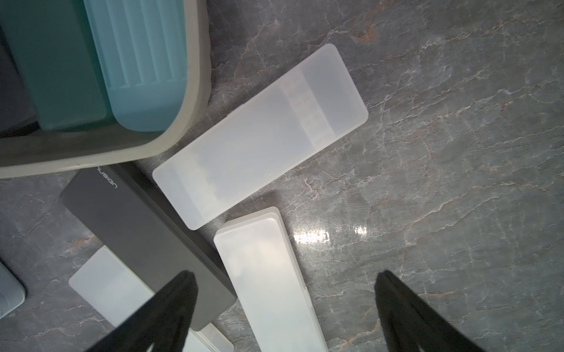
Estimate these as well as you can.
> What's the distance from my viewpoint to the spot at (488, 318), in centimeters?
22.5 cm
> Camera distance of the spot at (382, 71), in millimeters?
180 mm
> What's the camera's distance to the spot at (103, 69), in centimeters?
16.5 cm
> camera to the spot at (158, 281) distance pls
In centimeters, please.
20.6 cm
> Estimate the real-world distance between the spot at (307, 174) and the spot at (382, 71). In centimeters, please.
11.1 cm
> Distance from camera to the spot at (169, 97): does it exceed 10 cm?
Yep
